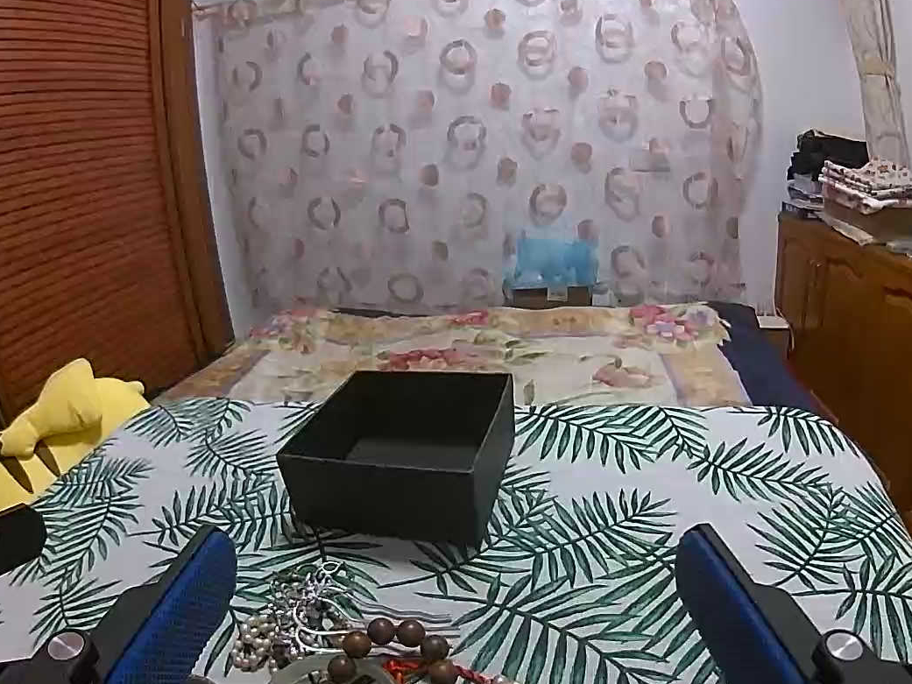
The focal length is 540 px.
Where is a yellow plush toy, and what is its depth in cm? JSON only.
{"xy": [77, 409], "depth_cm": 67.1}
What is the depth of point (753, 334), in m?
1.296
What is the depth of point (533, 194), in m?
2.095
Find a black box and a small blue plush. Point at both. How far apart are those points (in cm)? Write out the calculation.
Black box: pixel (394, 480), depth ≈ 30.5 cm
Small blue plush: pixel (549, 263), depth ≈ 211.7 cm
Difference in the image plane ≈ 67.5 cm
Depth difference = 211.7 − 30.5 = 181.2 cm
Total distance = √(difference in the image plane² + depth difference²) = √(67.5² + 181.2²) = 193.4 cm
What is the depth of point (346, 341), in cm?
151.6
